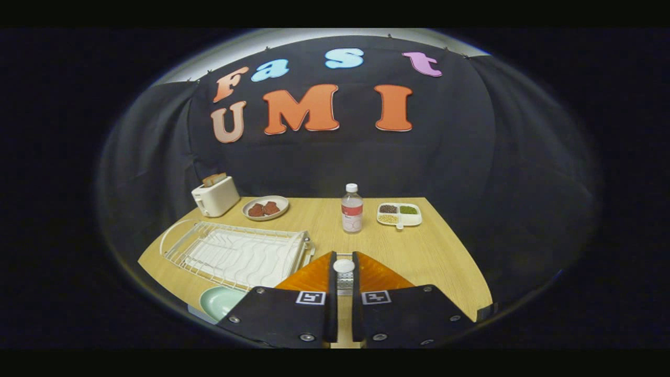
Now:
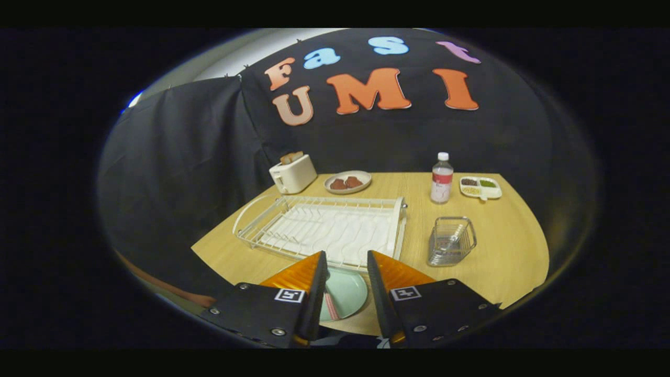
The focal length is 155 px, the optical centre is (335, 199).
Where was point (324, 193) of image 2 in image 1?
[242, 219]
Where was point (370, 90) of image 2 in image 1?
[301, 109]
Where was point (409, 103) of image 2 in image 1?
[337, 125]
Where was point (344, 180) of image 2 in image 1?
[263, 205]
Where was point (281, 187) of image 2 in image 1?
[203, 210]
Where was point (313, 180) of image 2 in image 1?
[235, 204]
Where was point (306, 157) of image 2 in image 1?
[229, 179]
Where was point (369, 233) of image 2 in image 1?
[274, 263]
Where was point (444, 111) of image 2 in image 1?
[372, 133]
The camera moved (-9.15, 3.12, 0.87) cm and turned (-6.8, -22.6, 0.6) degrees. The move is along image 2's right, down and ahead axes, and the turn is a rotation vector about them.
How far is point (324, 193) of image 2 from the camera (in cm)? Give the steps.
Same point in image 1: (242, 219)
Lens distortion: too large to triangulate
Depth by eye ≈ 63.8 cm
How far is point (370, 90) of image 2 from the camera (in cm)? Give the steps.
Same point in image 1: (301, 109)
Lens distortion: too large to triangulate
Depth by eye ≈ 53.0 cm
